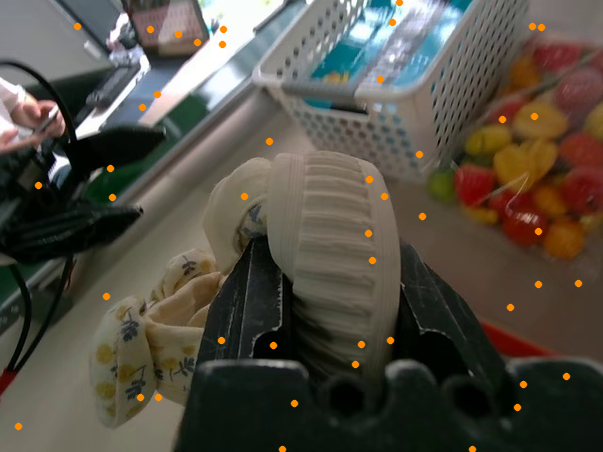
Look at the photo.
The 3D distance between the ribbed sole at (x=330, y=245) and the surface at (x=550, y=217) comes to 249 mm.
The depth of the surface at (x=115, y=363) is 96 mm.
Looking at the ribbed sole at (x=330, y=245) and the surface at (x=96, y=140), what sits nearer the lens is the ribbed sole at (x=330, y=245).
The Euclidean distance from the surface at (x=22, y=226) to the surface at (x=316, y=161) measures 198 mm.
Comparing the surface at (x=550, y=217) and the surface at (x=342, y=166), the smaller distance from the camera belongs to the surface at (x=342, y=166).
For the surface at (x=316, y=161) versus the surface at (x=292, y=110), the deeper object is the surface at (x=292, y=110).
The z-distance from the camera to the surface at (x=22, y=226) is 201 mm.
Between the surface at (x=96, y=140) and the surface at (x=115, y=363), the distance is 196 mm.
